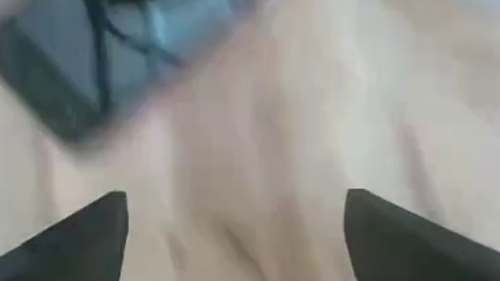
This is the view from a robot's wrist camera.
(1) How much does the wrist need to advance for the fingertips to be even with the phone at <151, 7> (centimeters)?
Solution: 10.2 cm in the pointing direction.
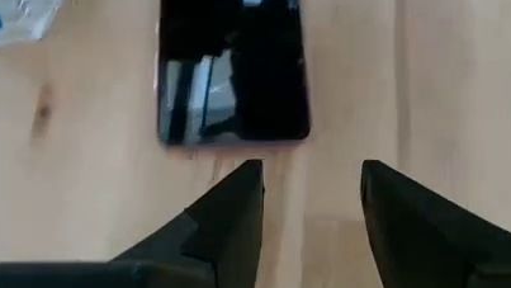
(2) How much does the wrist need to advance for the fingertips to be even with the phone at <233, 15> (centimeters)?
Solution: 12.1 cm in the pointing direction.
